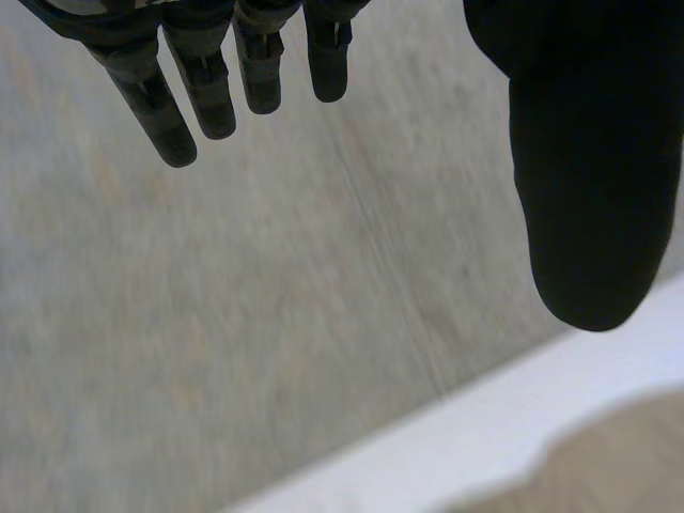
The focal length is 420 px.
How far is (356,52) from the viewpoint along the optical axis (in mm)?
601

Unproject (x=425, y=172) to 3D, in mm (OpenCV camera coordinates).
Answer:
(119, -126, 604)

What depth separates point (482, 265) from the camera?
1.993ft

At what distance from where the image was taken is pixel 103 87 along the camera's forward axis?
20.64 inches

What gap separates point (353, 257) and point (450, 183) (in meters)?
0.183

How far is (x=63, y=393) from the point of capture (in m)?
0.484

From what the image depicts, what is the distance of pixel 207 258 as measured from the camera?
0.531m

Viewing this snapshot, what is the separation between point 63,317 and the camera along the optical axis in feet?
1.614

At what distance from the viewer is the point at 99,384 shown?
0.493m

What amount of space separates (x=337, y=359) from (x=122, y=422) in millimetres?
268

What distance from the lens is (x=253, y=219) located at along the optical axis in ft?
1.797

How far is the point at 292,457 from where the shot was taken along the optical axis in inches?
20.73

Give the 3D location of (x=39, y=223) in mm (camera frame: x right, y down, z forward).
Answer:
(-363, -43, 496)

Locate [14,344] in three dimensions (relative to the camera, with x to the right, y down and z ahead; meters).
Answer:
(-0.379, 0.098, 0.479)

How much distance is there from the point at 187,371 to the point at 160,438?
84 mm

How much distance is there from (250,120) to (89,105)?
0.198 meters

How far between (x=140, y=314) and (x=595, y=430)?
19.99 inches

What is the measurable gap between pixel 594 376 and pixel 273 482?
405 millimetres
